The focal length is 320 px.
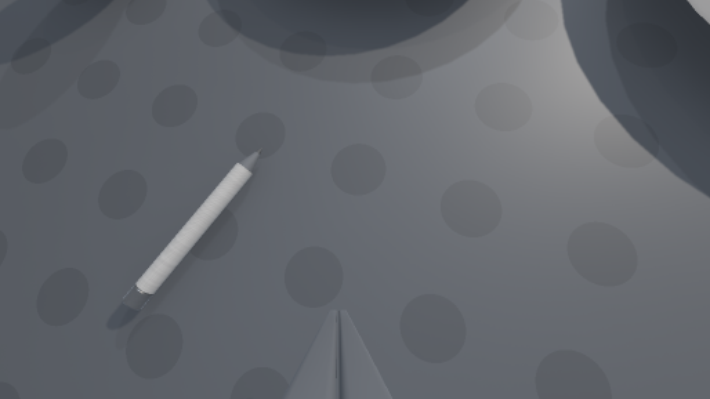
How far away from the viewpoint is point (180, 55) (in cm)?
18.4

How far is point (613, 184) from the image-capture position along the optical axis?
15.0 centimetres

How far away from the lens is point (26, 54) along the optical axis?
0.631 ft

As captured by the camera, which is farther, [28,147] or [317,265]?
[28,147]

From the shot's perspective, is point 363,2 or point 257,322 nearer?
point 257,322

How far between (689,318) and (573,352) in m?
0.05

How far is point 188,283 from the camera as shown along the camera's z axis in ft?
0.49

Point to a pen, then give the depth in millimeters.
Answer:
(189,234), 146 millimeters

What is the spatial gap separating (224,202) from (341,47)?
4.20 inches

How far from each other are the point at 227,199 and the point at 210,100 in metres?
0.06

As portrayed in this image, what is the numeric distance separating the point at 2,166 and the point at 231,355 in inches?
6.85

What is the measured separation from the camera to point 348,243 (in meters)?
0.15

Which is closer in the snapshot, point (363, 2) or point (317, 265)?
point (317, 265)

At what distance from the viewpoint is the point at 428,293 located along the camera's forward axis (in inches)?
5.58

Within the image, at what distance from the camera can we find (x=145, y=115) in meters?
0.17

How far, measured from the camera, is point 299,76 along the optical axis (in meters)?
0.17

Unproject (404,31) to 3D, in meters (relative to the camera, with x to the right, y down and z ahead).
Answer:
(0.027, -0.094, 0.179)

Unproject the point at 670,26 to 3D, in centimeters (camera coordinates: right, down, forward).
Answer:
(15.9, -8.8, 17.0)
